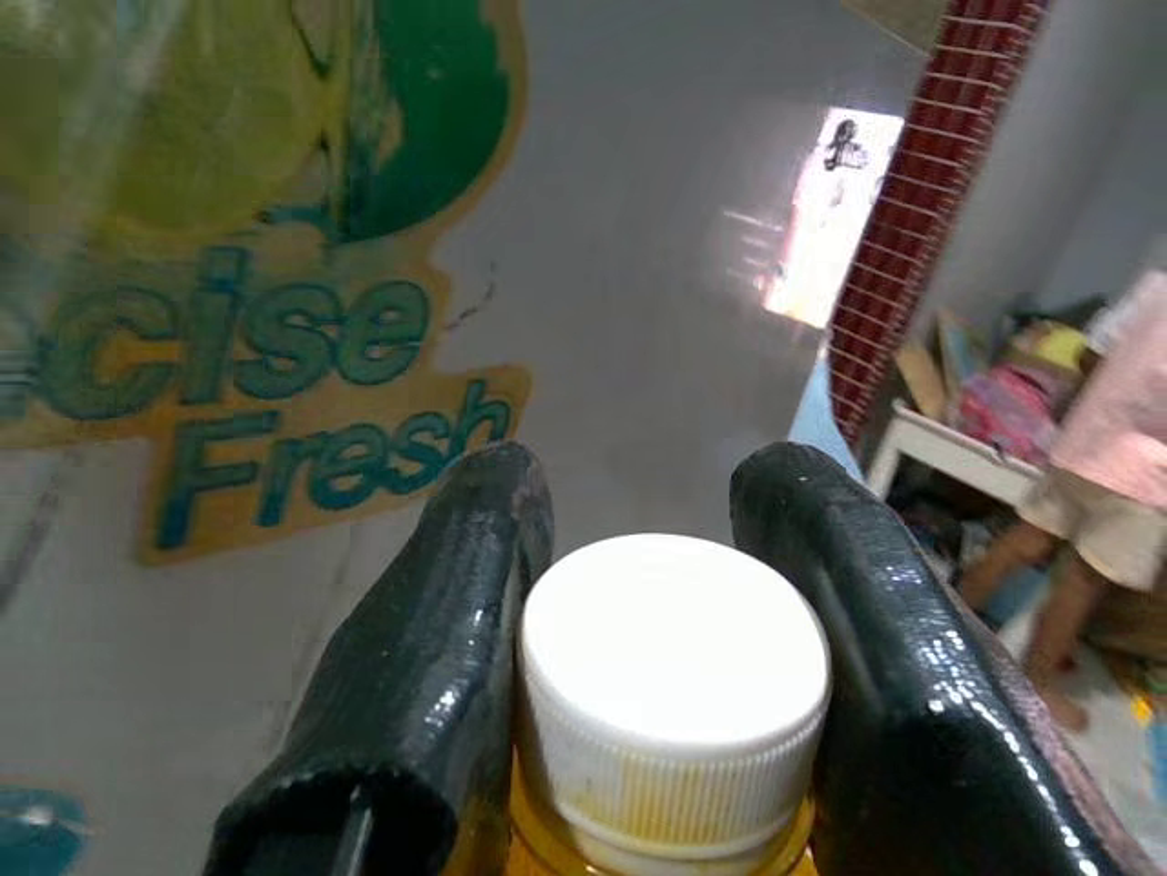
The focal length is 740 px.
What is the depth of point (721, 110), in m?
0.261
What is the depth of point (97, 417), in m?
0.160
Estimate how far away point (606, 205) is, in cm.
24.0
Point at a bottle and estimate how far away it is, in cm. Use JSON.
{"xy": [673, 683], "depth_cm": 6.1}
